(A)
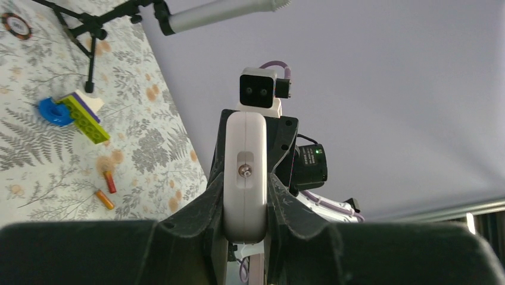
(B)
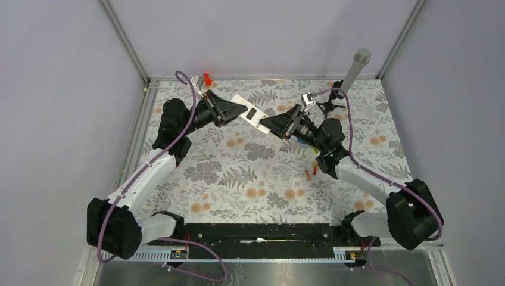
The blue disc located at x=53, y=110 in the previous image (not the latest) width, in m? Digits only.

0.032

